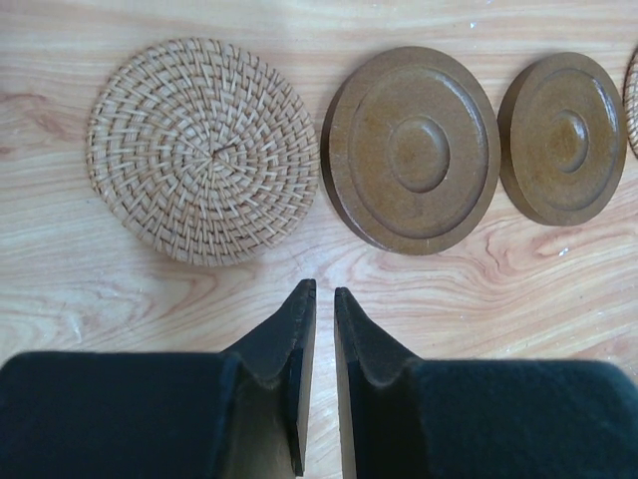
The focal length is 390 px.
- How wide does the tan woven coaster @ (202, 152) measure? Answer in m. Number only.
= 0.097
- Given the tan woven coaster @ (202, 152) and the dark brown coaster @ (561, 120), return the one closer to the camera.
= tan woven coaster
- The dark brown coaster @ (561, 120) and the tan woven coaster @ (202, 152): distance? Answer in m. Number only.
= 0.223
